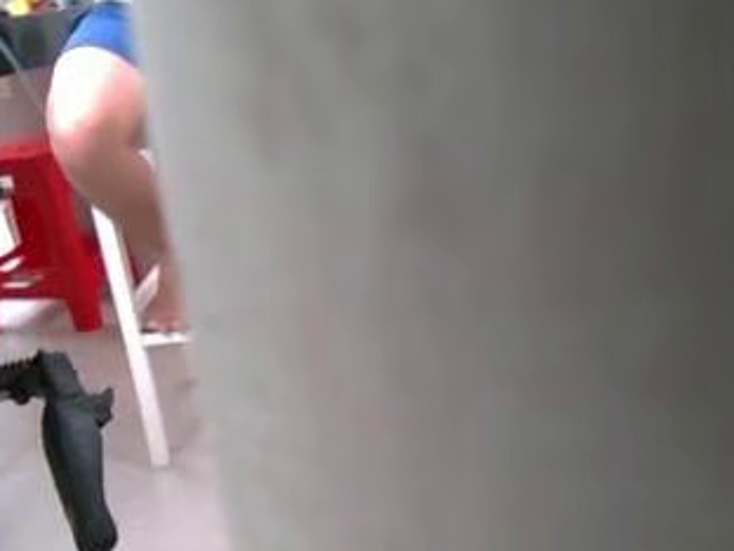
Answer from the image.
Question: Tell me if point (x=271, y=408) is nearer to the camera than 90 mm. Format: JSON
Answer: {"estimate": true}

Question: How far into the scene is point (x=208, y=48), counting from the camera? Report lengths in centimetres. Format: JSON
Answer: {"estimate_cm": 5.1}

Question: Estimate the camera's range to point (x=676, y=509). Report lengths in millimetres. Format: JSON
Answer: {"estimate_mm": 46}

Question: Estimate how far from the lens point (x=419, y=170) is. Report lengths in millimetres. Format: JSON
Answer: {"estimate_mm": 46}

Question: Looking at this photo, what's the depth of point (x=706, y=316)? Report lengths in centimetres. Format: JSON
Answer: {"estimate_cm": 4.3}

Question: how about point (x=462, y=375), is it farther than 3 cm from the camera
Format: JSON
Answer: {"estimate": true}

